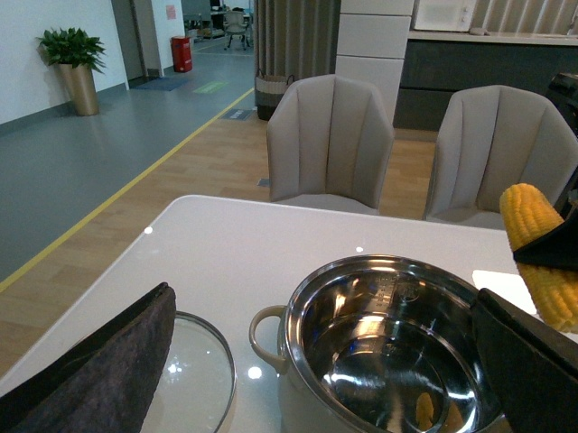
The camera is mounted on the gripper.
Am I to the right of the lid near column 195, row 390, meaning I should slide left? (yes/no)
yes
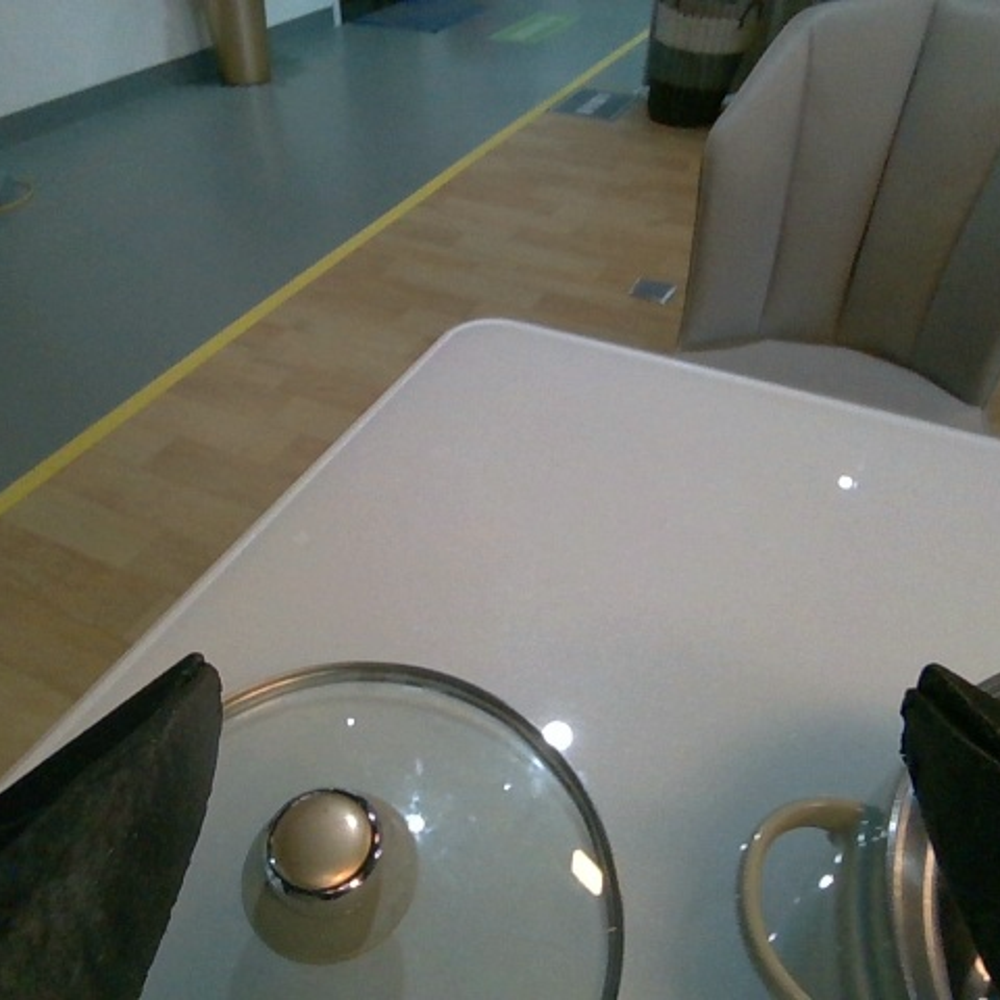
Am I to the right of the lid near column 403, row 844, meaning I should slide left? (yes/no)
yes
